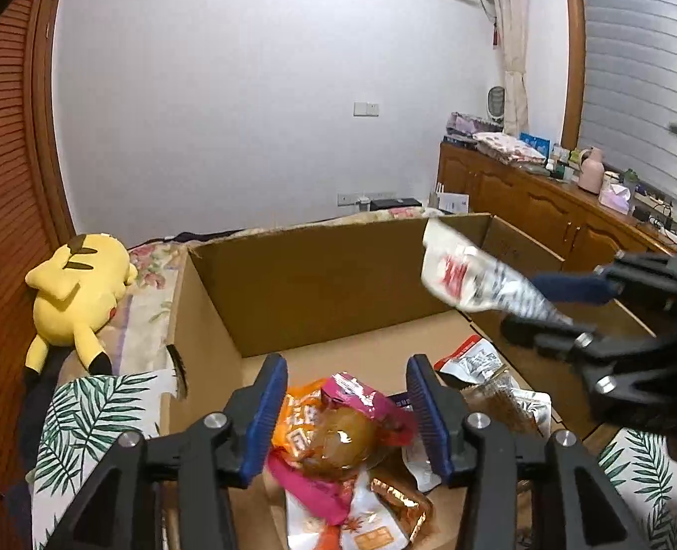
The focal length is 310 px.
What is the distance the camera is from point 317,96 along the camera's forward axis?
1.59 metres

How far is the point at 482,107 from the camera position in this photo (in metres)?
1.90

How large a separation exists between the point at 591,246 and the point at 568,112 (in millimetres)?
920

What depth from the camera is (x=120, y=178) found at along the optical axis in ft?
4.64

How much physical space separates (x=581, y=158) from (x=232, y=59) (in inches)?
76.90

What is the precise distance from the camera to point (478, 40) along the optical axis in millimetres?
1577

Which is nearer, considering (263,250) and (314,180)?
(263,250)

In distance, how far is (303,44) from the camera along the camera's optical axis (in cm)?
137.8

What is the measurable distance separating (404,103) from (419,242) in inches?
73.74

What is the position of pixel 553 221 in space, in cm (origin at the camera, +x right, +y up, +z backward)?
(105.9, 27.1, -122.0)

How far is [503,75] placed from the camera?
5.412ft

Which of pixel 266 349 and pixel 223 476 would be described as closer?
pixel 223 476

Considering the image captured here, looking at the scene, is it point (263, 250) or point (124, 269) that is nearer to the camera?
point (263, 250)

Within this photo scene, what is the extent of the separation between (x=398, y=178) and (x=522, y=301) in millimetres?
2057

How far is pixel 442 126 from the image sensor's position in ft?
6.32

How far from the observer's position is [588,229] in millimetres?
1026

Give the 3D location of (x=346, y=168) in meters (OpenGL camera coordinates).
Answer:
(0.047, 0.695, -1.905)

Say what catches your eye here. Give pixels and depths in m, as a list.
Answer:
- pink snack pouch (345,430): 0.166 m
